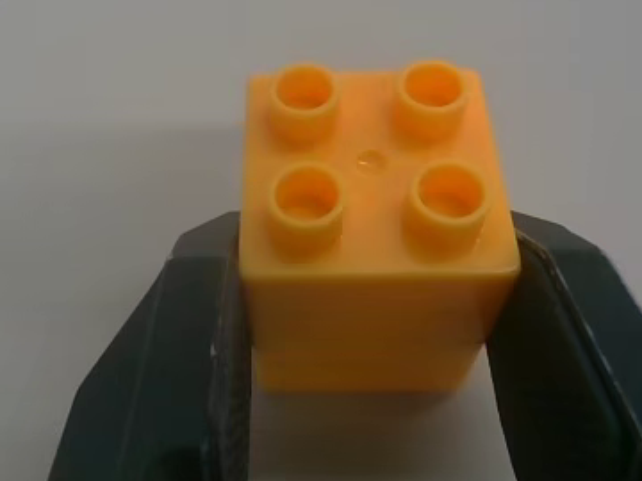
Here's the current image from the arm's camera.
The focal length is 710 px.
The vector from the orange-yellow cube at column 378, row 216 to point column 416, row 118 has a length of 1.3 centimetres.
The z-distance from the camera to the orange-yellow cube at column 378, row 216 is 8.0 centimetres.
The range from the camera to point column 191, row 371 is 6.3 centimetres.
